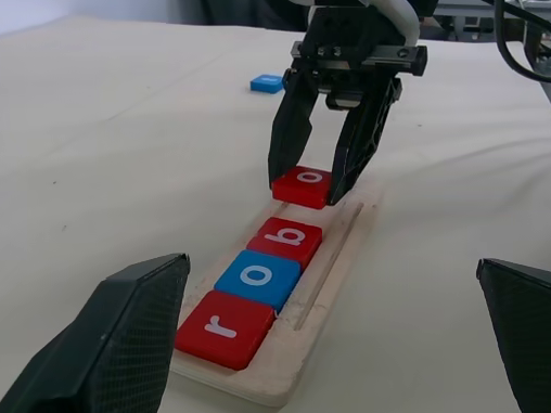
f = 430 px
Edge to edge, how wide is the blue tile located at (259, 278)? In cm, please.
Roughly 3.2 cm.
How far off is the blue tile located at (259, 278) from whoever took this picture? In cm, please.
It's 19.2 cm away.
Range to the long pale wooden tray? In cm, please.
Looks like 15.7 cm.
